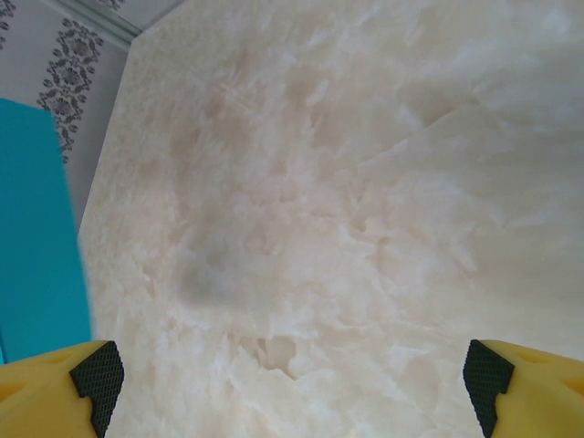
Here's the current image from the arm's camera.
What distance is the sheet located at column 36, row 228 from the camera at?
8.2 inches
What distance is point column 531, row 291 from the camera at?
6.5 inches
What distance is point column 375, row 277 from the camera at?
8.6 inches
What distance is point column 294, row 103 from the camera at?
12.2 inches
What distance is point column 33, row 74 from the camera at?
24.0 inches
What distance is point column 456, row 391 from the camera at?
6.9 inches
